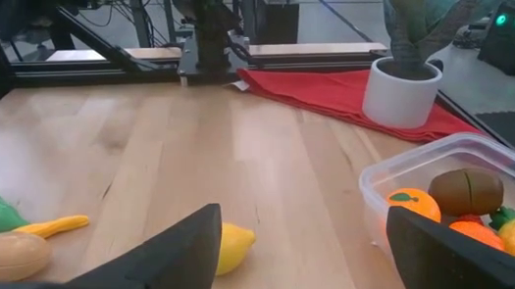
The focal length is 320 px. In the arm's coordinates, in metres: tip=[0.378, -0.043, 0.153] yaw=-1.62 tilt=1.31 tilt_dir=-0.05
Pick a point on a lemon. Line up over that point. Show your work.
Lemon: at (231, 247)
Spot straight below the gripper: below the picture
Offset right in the picture ≈ -0.044 m
Offset up in the picture ≈ 0.101 m
Picture right, in the arm's axes = (cos(yaw), sin(yaw)) = (cos(-1.62), sin(-1.62)) = (-0.049, -0.999)
Picture up, in the arm's axes = (-sin(yaw), cos(yaw)) = (0.999, -0.049)
Move = offset right × picture right + offset up × picture up = -0.044 × (-0.049, -0.999) + 0.101 × (0.999, -0.049) = (0.103, 0.039) m
Goal = tip + move = (0.378, -0.043) + (0.103, 0.039) = (0.481, -0.004) m
Distance to move = √(0.103² + 0.039²) = 0.110 m
Lined up already (within 0.02 m)? 0.110 ≥ 0.02, so no
